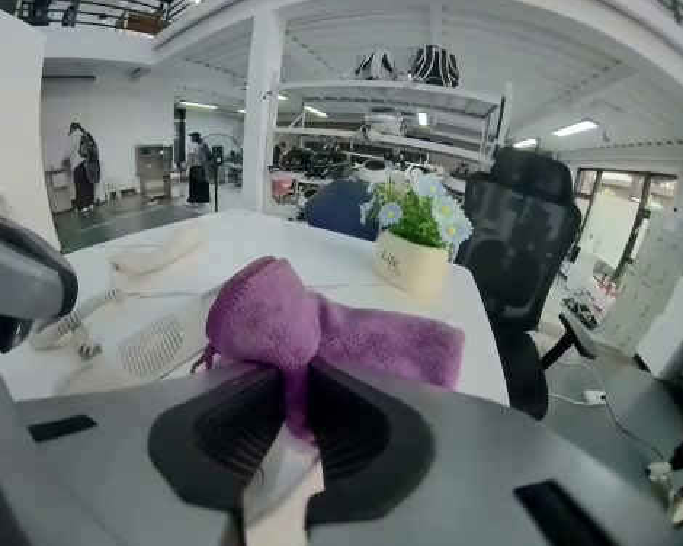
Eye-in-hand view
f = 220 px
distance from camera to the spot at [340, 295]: 0.32 metres
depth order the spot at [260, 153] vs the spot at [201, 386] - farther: the spot at [260, 153]
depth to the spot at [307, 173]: 1.82 metres
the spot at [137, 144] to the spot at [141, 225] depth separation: 0.57 metres
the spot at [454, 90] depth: 1.20 metres
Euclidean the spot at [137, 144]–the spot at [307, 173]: 4.11 metres
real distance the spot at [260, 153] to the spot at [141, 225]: 1.99 metres
